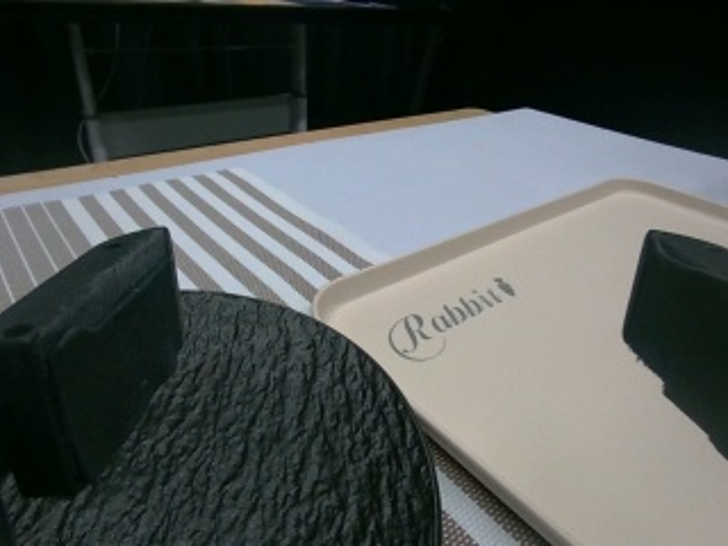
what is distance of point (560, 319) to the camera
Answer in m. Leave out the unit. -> 0.277
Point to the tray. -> (526, 376)
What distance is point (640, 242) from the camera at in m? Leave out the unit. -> 0.378
